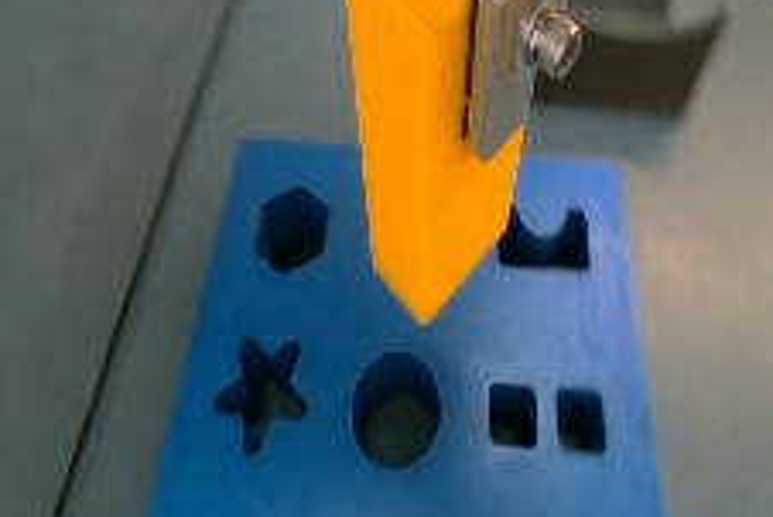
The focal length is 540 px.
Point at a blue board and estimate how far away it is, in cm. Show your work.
Position in the image: (535, 477)
Opposite edges: (182, 388), (644, 388)
Apparent size = 644 − 182 = 462 px
Actual size ≈ 22.7 cm
Depth = focal length × actual size / apparent size = 540 × 22.7 / 462 = 26.5 cm
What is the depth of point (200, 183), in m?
0.372
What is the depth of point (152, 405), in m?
0.307
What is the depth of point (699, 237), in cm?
35.6
